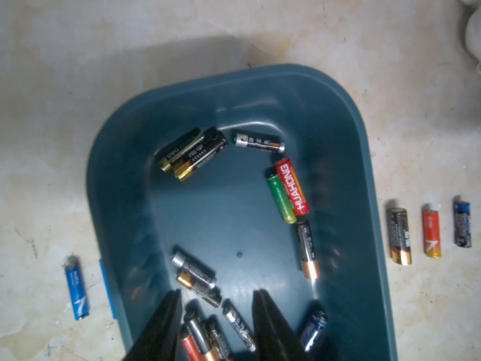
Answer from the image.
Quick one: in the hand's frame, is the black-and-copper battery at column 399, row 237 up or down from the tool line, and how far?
Down 41mm
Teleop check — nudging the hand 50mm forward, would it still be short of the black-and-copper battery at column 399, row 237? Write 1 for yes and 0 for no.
1
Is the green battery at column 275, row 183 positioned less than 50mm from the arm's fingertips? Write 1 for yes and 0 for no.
0
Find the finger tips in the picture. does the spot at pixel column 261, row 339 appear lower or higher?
Lower
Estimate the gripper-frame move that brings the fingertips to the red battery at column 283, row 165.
Right 51mm, up 22mm, forward 98mm
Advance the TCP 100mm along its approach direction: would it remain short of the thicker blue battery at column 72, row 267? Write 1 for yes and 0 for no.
0
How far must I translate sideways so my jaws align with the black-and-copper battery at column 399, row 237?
Right 165mm
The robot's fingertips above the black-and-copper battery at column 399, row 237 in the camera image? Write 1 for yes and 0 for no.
0
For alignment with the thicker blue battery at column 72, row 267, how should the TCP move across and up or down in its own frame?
Left 123mm, down 44mm
